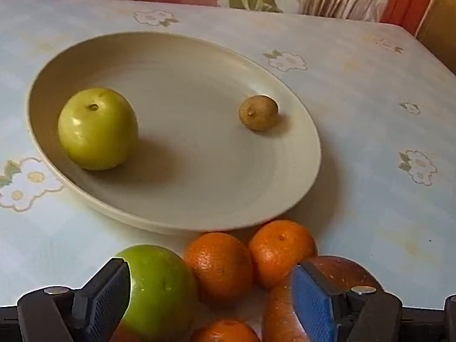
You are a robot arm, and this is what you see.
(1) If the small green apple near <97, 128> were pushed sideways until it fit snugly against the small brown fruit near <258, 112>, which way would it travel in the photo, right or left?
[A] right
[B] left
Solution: [A] right
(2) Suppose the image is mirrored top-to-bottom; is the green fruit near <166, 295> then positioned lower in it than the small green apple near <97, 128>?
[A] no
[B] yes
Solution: [A] no
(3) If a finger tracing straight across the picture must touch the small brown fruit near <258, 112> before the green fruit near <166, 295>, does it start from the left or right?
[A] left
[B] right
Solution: [B] right
